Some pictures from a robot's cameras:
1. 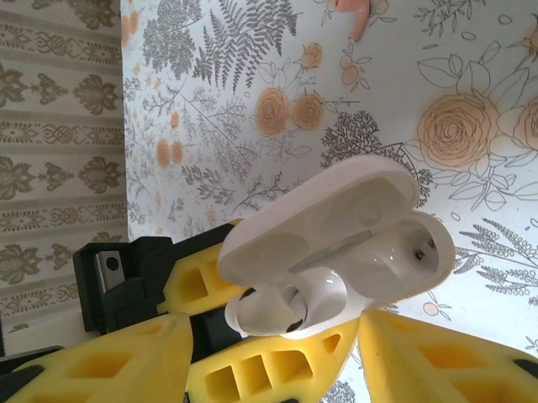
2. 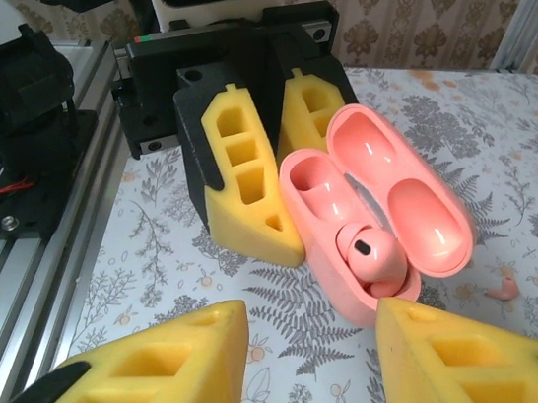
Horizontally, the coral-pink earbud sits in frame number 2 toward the right.
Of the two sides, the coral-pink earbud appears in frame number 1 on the right.
